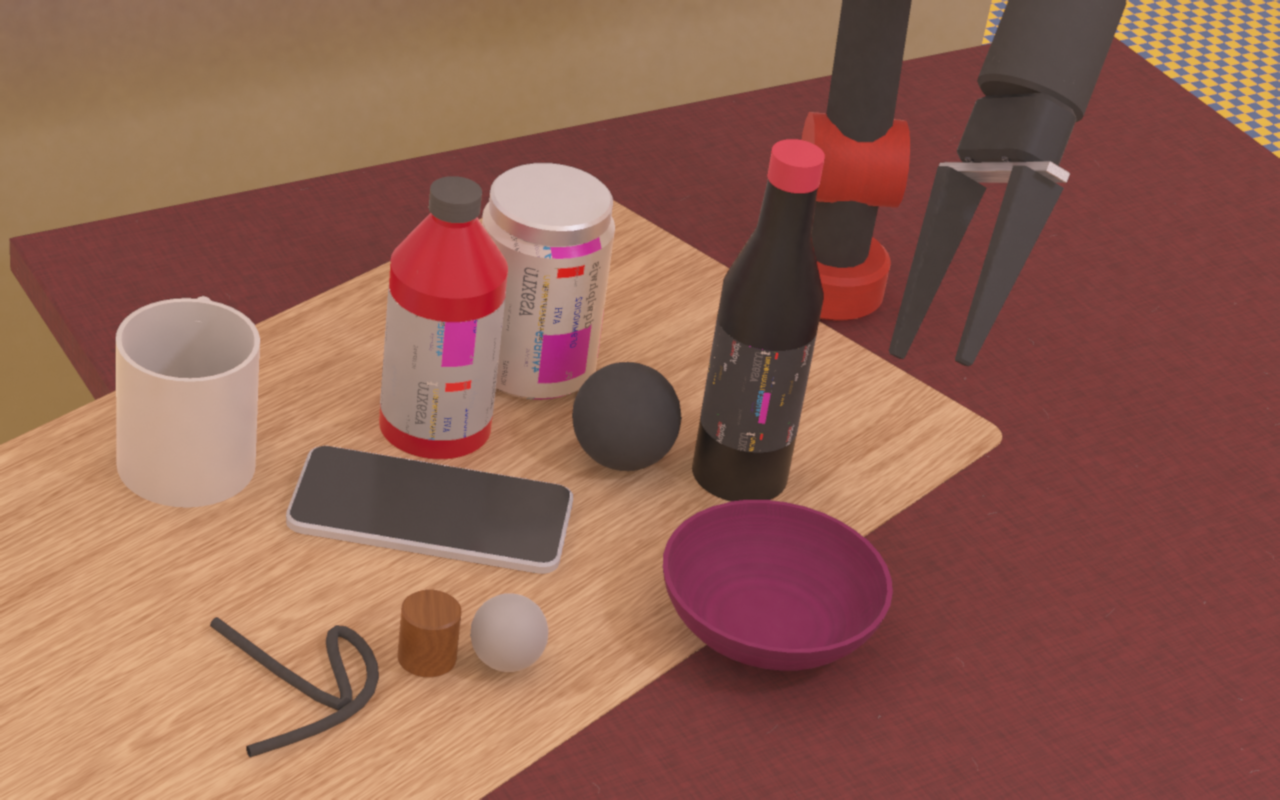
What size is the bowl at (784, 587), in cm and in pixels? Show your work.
Physical size ~ 12.9 cm
Opposite edges: (663, 560), (887, 610)
Apparent size = sqrt((887 - 663)**2 + (610 - 560)**2) = 230 px
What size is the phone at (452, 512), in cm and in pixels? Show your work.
Physical size ~ 16.1 cm
Opposite edges: (296, 486), (565, 531)
Apparent size = sqrt((565 - 296)**2 + (531 - 486)**2) = 273 px
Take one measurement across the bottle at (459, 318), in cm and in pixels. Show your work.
Physical size ~ 6.8 cm
Opposite edges: (387, 313), (502, 322)
Apparent size = sqrt((502 - 387)**2 + (322 - 313)**2) = 115 px
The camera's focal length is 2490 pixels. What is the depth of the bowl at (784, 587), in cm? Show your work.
Distance = focal length * physical size / apparent size = 2490 * 12.9 / 230 = 139.7 cm
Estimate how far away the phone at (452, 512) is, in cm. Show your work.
Distance = focal length * physical size / apparent size = 2490 * 16.1 / 273 = 146.8 cm
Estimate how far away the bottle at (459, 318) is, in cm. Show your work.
Distance = focal length * physical size / apparent size = 2490 * 6.8 / 115 = 147.2 cm
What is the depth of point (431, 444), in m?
1.506
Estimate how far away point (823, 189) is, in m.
1.630
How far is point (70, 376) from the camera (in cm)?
192.6
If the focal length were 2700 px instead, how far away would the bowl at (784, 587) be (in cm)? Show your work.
Distance = focal length * physical size / apparent size = 2700 * 12.9 / 230 = 151.4 cm
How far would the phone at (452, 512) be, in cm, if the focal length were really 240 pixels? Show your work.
Distance = focal length * physical size / apparent size = 240 * 16.1 / 273 = 14.2 cm
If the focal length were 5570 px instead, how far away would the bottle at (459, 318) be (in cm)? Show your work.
Distance = focal length * physical size / apparent size = 5570 * 6.8 / 115 = 329.4 cm
